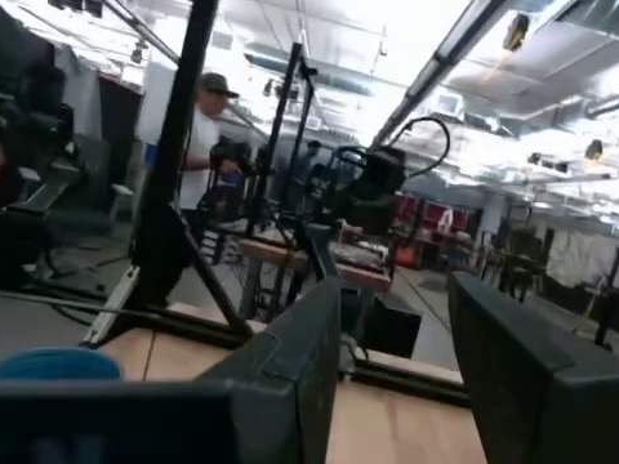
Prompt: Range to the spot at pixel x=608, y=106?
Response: 4.39 m

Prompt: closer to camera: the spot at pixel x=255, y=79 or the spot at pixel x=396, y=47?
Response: The spot at pixel x=396, y=47

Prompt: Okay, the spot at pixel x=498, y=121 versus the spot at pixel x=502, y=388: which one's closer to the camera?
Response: The spot at pixel x=502, y=388

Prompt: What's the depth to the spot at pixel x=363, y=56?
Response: 4.75 m

